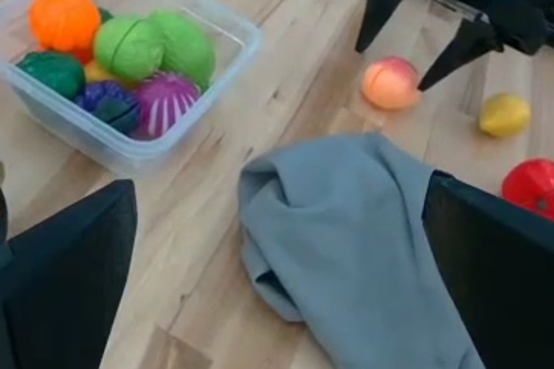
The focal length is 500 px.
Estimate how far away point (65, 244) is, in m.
0.07
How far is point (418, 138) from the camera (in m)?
0.47
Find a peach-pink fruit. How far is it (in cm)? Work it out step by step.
Position in the image: (391, 81)
Opposite edges: (361, 86), (419, 80)
Apparent size = √((419 - 361)² + (86 - 80)²) = 58 px
True size ≈ 5.3 cm
Depth = focal length × true size / apparent size = 500 × 5.3 / 58 = 45.7 cm
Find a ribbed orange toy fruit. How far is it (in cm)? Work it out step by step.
Position in the image: (65, 14)
Opposite edges: (29, 20), (100, 20)
Apparent size = 100 - 29 = 71 px
True size ≈ 5.1 cm
Depth = focal length × true size / apparent size = 500 × 5.1 / 71 = 35.9 cm
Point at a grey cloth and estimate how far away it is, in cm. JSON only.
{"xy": [334, 190], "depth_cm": 33.7}
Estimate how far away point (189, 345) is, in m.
0.30
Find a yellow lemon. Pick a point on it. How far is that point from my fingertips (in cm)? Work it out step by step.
Where the fingertips would meet: pixel (277, 199), depth ≈ 11.0 cm
Yellow lemon: pixel (504, 120), depth ≈ 47.3 cm
Forward = object depth - fingertip depth = 47.3 - 11.0 = 36.3 cm
Right of the fingertips ≈ 25.2 cm
Down from the fingertips ≈ -1.1 cm
Straight-line distance = √(forward² + right² + down²) = √(36.3² + 25.2² + (-1.1)²) = 44.2 cm
